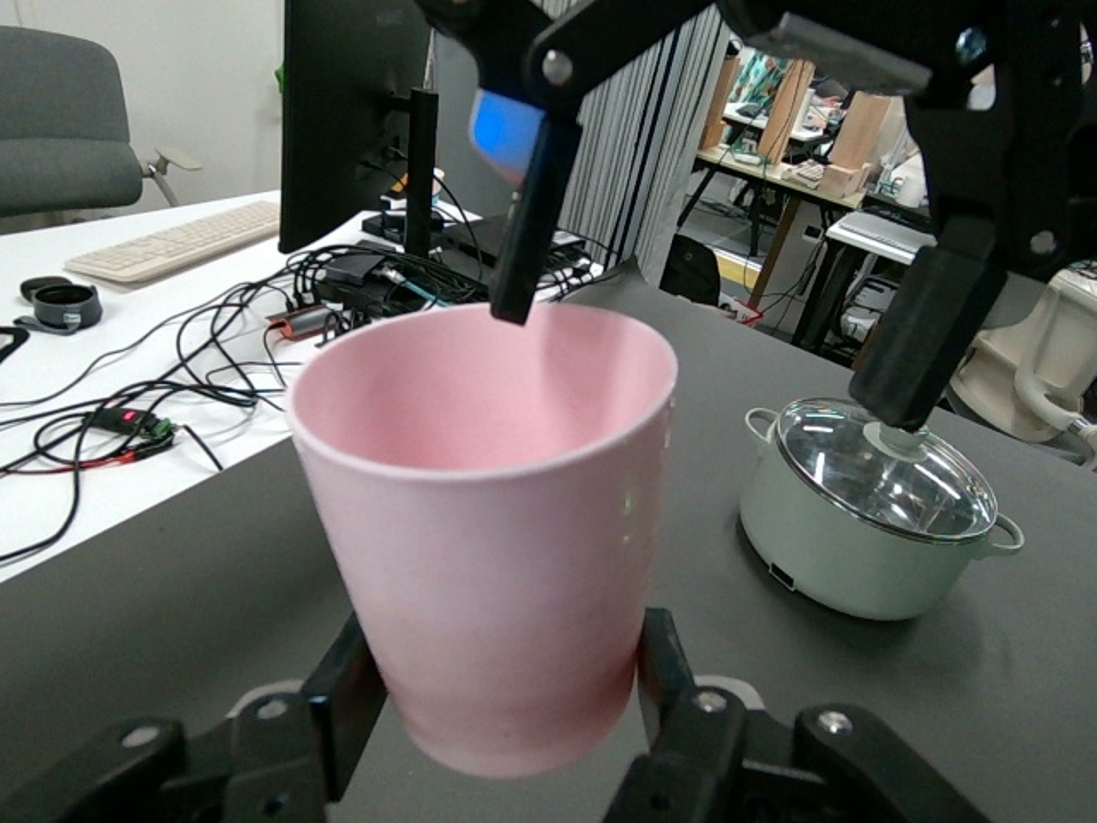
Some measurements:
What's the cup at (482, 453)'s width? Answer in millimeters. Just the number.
58
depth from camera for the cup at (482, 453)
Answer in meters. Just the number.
0.161
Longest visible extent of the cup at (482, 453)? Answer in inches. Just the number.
3.7
